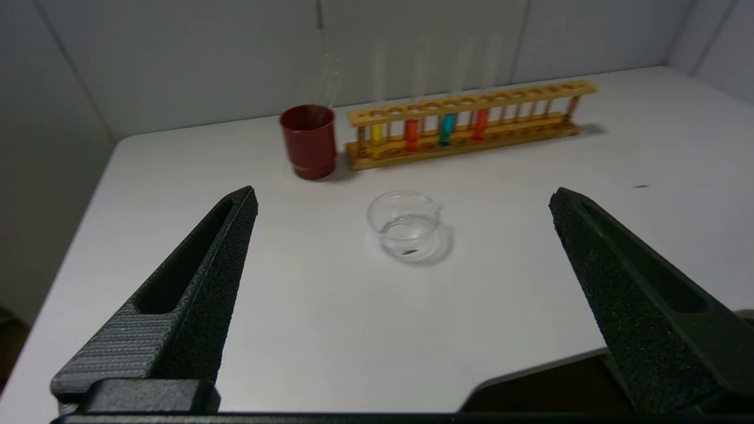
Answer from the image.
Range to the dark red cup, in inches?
The depth is 22.7 in.

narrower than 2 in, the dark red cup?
no

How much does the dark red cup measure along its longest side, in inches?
4.4 in or so.

